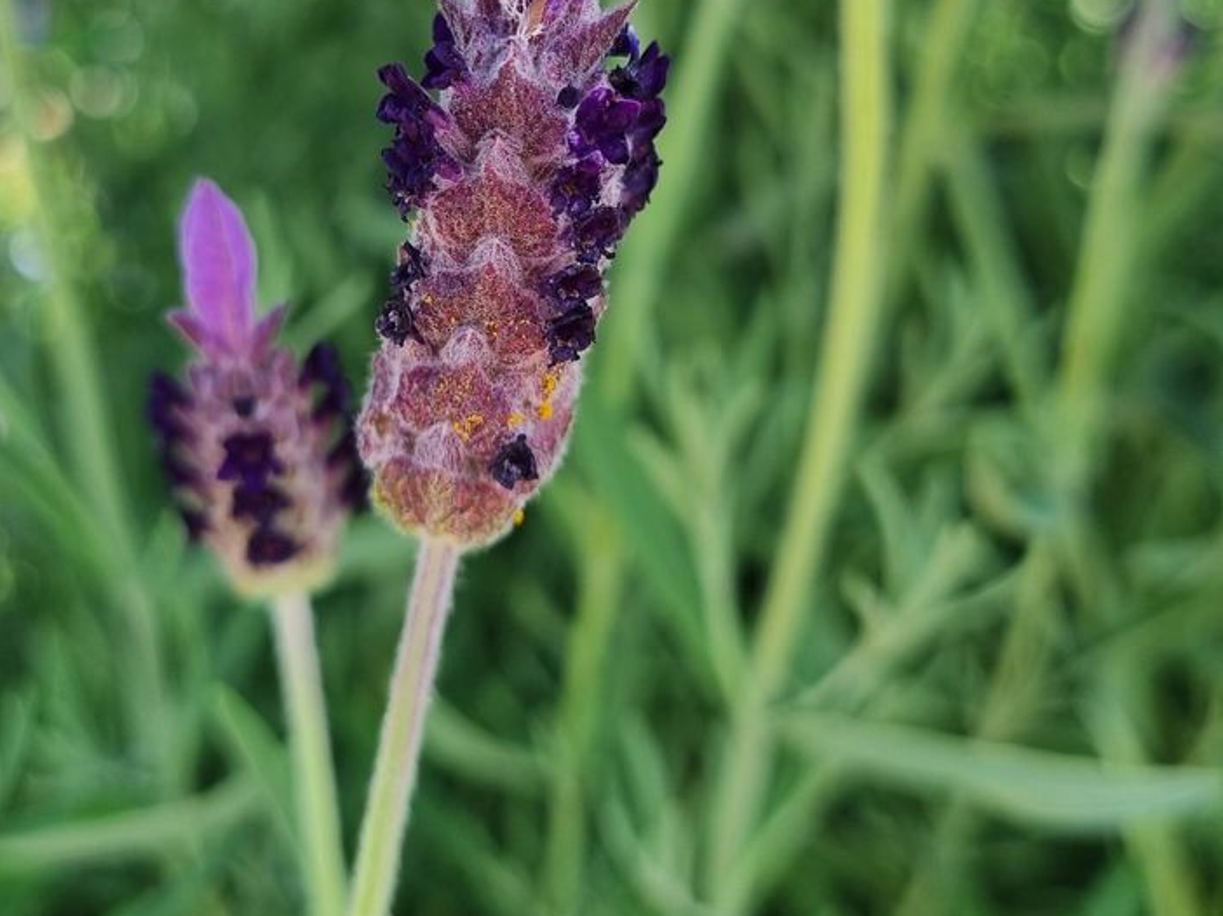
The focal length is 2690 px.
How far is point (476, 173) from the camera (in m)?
0.139
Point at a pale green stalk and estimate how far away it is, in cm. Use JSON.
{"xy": [312, 770], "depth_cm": 17.5}
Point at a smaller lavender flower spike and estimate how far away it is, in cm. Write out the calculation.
Location: (253, 418)
Opposite edges: (197, 185), (291, 585)
Span in the image = √((291 - 197)² + (585 - 185)²) = 411 px
Real span ≈ 2.6 cm
Distance = focal length × real span / span in the image = 2690 × 2.6 / 411 = 17.0 cm
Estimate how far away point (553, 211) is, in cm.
14.0
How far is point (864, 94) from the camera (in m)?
0.180
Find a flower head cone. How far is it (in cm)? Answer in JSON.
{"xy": [525, 67], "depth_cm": 13.7}
